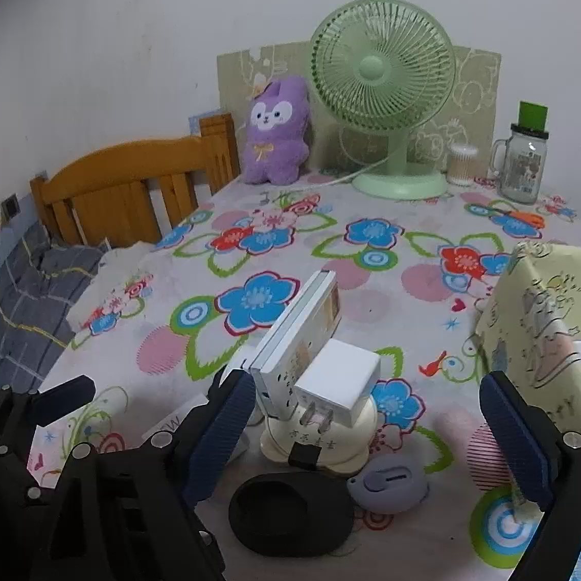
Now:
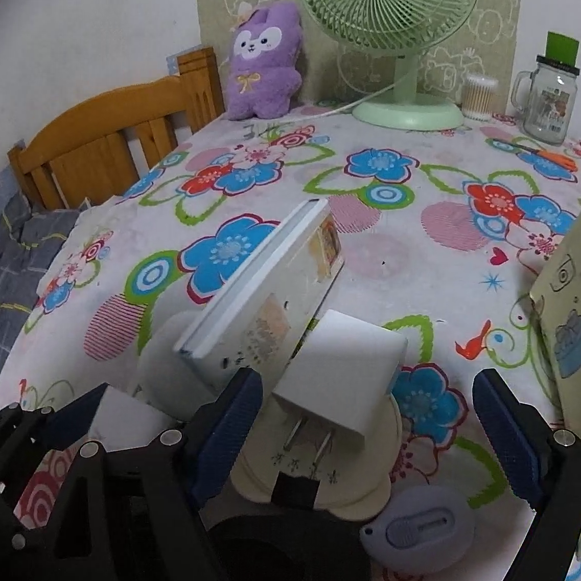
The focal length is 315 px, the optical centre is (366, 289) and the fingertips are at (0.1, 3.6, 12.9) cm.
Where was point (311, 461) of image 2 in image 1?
[316, 434]
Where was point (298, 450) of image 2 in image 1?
[308, 428]
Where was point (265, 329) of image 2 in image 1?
[299, 359]
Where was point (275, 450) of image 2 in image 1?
[292, 428]
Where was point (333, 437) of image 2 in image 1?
[331, 418]
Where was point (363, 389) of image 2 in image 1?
[351, 384]
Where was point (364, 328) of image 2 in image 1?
[353, 349]
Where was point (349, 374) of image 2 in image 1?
[342, 376]
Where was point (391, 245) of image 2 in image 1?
[376, 298]
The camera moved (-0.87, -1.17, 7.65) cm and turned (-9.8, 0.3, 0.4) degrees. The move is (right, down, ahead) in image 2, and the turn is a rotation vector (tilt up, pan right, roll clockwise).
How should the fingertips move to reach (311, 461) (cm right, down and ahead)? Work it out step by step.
In image 1: (316, 434)
Lens distortion: large, but it has little effect on this depth
Corrected for the turn = (316, 434) rotated by (9.8, -0.3, -0.4) degrees = (318, 373)
Shift in y = 373 − 461 = -88 px
Pixels from centre = 373 − 289 = 84 px
Depth = (focal length × move down − pixels from centre × move ahead) / shift = (315 × (-1.17) − 84 × 7.65) / (-88) = (-368.55 − 642.6) / (-88) = -1011.15 / (-88) = 11.5 cm
Right of the camera ≈ -2.3 cm
Down from the camera ≈ 7.1 cm
Offset = (right, down, depth) − fingertips = (-2.3, 7.1, 11.5) − (0.1, 3.6, 12.9) = (-2.4, 3.5, -1.4) cm
If I closed now, would that point be between the fingertips? no
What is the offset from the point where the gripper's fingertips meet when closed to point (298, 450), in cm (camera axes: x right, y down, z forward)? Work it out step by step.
In image 1: (308, 428)
Lens distortion: large, but it has little effect on this depth
Corrected for the turn = (308, 428) rotated by (9.8, -0.3, -0.4) degrees = (310, 368)
Shift in y = 368 − 450 = -82 px
Pixels from centre = 368 − 289 = 79 px
Depth = (focal length × move down − pixels from centre × move ahead) / shift = (315 × (-1.17) − 79 × 7.65) / (-82) = (-368.55 − 604.35) / (-82) = -972.9 / (-82) = 11.9 cm
Right of the camera ≈ -2.9 cm
Down from the camera ≈ 6.8 cm
Offset = (right, down, depth) − fingertips = (-2.9, 6.8, 11.9) − (0.1, 3.6, 12.9) = (-3.0, 3.2, -1.0) cm
If I closed now, would that point be between the fingertips? no
